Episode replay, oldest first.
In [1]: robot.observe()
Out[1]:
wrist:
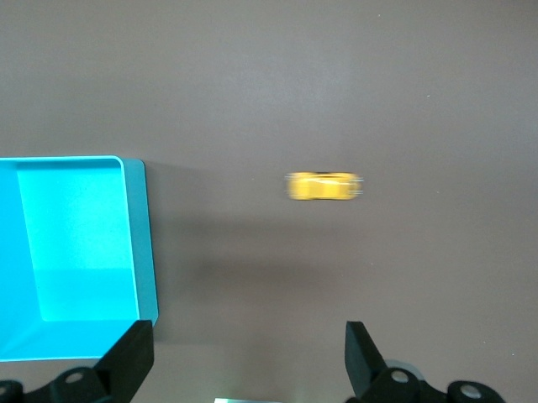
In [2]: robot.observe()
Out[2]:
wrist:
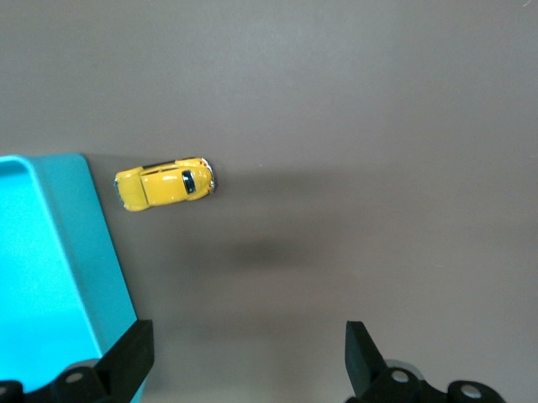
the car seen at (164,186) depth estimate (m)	0.353
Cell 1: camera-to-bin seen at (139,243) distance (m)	0.515
